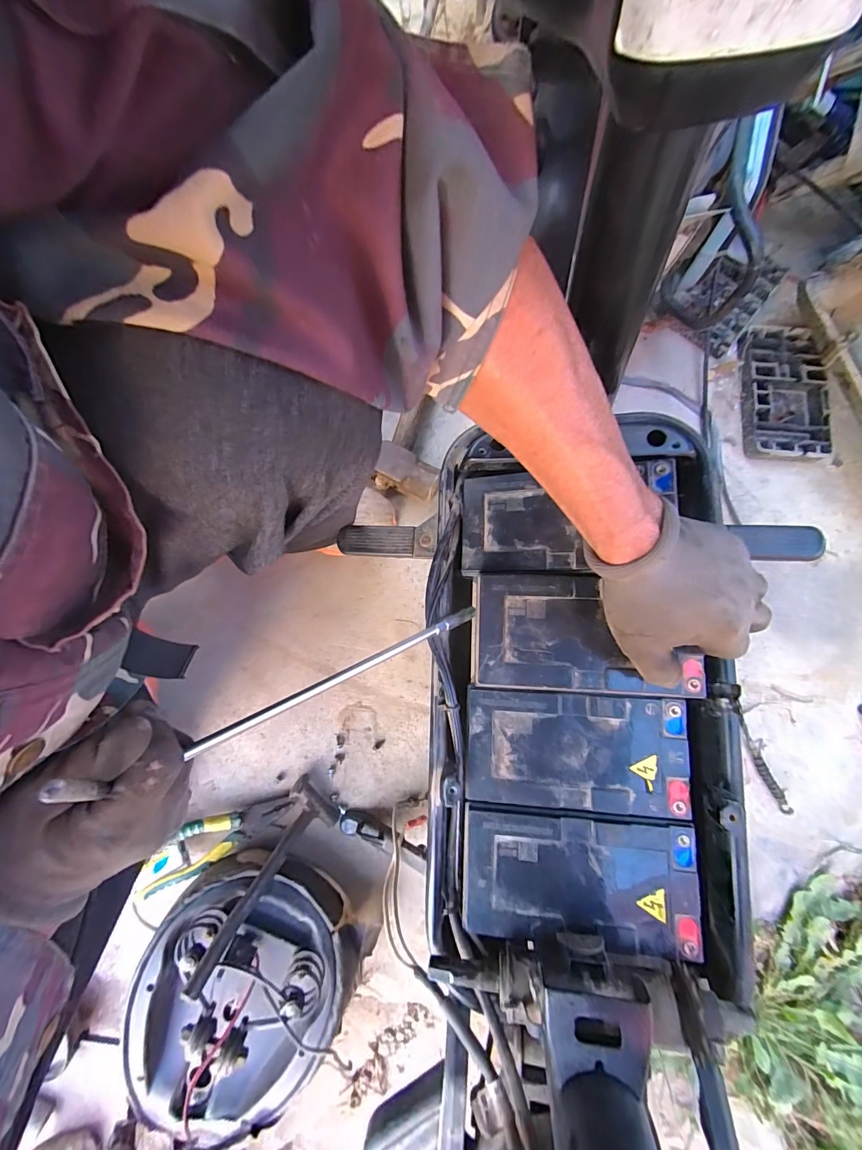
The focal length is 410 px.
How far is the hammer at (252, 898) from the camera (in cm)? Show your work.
Edges: (310, 783), (194, 1000)
Actual size across the line of sight ≈ 29.0 cm
Apparent size = √((310 − 194)² + (1000 − 783)²) = 246 px
Depth = focal length × actual size / apparent size = 410 × 29.0 / 246 = 48.3 cm
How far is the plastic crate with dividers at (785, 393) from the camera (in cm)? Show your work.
Edges: (781, 327), (788, 458)
Actual size across the line of sight ≈ 20.7 cm
Apparent size = √((788 − 781)² + (458 − 327)²) = 131 px
Depth = focal length × actual size / apparent size = 410 × 20.7 / 131 = 64.8 cm
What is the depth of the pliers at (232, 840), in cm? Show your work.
Edges: (136, 895), (291, 796)
Actual size across the line of sight ≈ 23.4 cm
Apparent size = √((291 − 136)² + (895 − 796)²) = 184 px
Depth = focal length × actual size / apparent size = 410 × 23.4 / 184 = 52.1 cm
